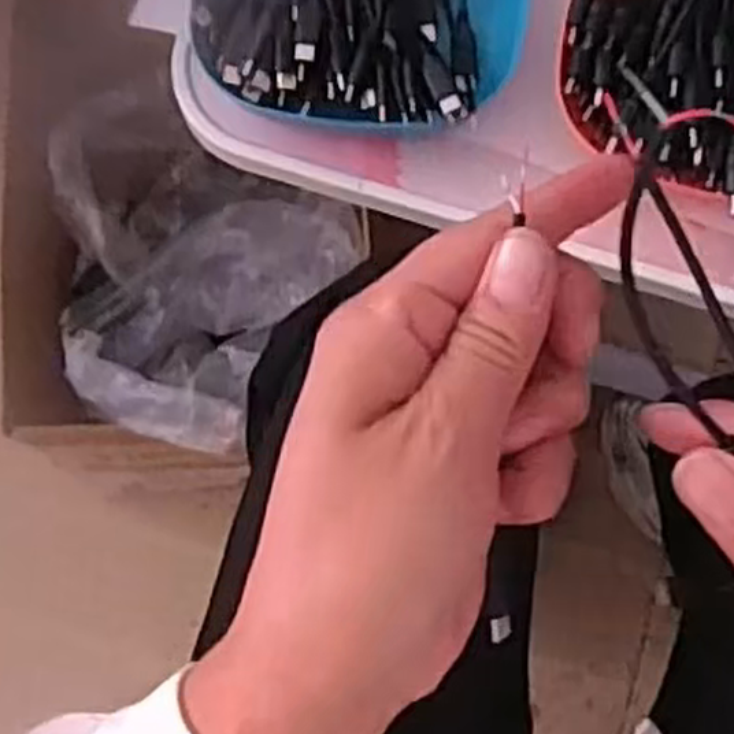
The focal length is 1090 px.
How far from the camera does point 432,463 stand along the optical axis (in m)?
0.24

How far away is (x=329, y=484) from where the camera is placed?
9.59 inches

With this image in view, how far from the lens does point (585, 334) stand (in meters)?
0.28

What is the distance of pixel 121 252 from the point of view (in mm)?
873

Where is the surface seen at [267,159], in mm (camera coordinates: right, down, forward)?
(-42, -89, 469)

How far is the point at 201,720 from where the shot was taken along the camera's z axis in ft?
0.82

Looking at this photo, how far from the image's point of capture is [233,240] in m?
0.80

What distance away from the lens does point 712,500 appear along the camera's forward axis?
0.24 m

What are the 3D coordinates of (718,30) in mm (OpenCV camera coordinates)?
(142, -136, 433)

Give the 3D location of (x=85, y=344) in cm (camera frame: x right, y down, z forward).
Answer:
(-18.8, -1.6, 74.4)

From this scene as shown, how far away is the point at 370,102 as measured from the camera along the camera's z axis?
17.52 inches

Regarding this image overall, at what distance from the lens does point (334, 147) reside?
46.0cm
